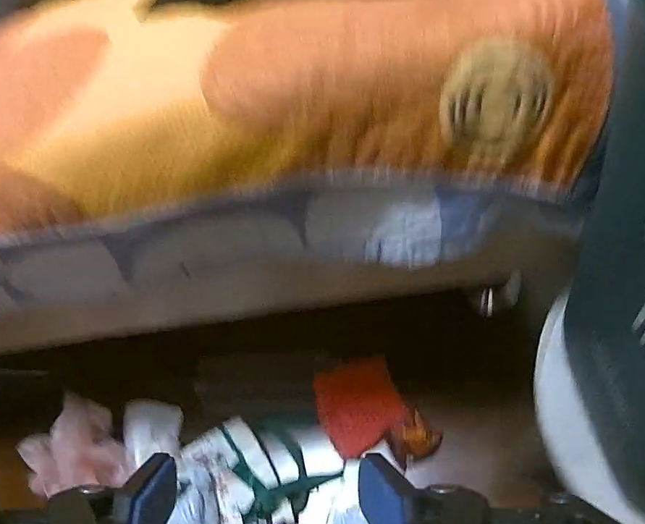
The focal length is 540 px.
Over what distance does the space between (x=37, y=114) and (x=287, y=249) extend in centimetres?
20.2

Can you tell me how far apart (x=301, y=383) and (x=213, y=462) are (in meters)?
0.127

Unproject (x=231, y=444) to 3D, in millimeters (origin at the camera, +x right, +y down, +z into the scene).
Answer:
(-96, 193, 544)

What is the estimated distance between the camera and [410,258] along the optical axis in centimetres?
35.9

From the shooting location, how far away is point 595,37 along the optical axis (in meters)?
0.282

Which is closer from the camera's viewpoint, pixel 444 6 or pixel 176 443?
pixel 444 6

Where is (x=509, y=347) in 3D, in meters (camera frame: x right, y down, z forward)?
(0.211, 0.091, 0.577)

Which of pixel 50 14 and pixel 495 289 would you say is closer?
pixel 50 14

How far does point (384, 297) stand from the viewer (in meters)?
0.634

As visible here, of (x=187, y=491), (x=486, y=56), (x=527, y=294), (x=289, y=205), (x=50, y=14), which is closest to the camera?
(x=486, y=56)

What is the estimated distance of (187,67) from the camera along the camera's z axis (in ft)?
1.016

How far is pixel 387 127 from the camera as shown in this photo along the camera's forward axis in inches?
11.78

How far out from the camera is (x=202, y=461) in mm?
536

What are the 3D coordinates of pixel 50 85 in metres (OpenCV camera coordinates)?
(-0.189, -0.133, 0.337)

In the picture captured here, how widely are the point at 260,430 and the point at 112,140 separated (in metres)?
0.364

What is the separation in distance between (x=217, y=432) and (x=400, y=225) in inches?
13.05

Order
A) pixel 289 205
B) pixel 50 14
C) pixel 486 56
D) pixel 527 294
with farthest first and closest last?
pixel 527 294 > pixel 50 14 > pixel 289 205 > pixel 486 56

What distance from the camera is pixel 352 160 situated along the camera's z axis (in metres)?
0.313

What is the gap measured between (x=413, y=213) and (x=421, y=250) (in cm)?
2.9

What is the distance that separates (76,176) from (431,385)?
1.377 feet

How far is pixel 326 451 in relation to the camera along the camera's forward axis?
54.1 centimetres

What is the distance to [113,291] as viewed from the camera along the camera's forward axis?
393mm

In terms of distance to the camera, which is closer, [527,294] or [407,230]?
[407,230]
